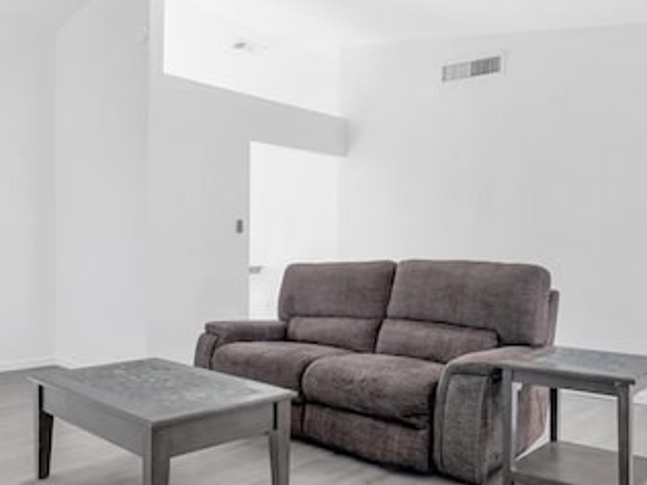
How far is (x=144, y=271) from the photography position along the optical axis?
4.79 meters

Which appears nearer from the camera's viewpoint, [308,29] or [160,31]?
[160,31]

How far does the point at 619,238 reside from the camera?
4.43 metres

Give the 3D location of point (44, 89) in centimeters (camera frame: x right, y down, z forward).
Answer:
(-233, -130, 596)

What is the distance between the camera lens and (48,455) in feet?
10.4

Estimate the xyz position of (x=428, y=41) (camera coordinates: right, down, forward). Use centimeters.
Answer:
(90, -167, 550)

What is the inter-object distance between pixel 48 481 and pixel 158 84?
2765mm

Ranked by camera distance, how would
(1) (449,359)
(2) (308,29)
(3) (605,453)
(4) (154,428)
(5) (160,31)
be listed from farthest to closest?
(2) (308,29) > (5) (160,31) > (1) (449,359) > (3) (605,453) > (4) (154,428)

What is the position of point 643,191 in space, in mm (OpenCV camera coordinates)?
(2191, -351, 4321)

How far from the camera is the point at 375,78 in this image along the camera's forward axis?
5854 millimetres

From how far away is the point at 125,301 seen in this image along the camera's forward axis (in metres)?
4.98

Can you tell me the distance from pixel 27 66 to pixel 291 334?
3421 mm

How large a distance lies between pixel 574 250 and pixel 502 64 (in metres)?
1.54

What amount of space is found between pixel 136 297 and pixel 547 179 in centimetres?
309

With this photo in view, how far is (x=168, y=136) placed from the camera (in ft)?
15.9

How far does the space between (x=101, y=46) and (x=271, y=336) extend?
8.98 feet

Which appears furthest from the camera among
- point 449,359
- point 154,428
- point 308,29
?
point 308,29

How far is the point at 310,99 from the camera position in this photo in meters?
6.37

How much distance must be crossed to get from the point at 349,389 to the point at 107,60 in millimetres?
3375

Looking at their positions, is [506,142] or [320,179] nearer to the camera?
[506,142]

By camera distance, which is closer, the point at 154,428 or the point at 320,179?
the point at 154,428

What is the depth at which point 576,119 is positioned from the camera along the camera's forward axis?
4649mm

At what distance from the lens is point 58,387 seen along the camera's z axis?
289cm
